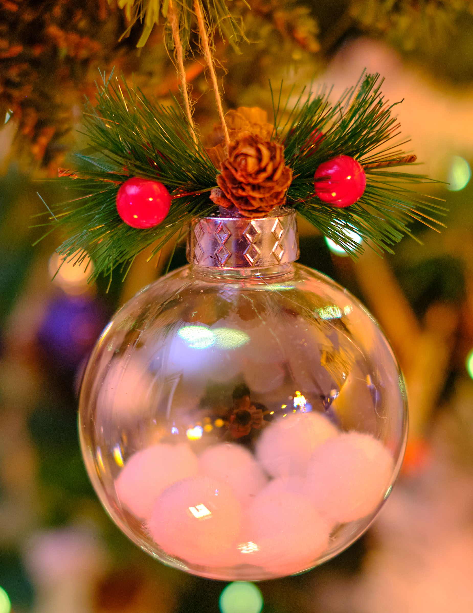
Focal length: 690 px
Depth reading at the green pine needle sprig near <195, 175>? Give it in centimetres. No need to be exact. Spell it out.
seventeen centimetres
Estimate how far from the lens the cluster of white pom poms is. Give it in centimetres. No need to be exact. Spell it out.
sixteen centimetres
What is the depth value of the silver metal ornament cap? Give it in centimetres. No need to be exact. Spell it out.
seventeen centimetres
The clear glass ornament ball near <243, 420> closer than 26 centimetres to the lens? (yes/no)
yes
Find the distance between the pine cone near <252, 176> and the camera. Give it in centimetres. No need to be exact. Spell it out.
sixteen centimetres
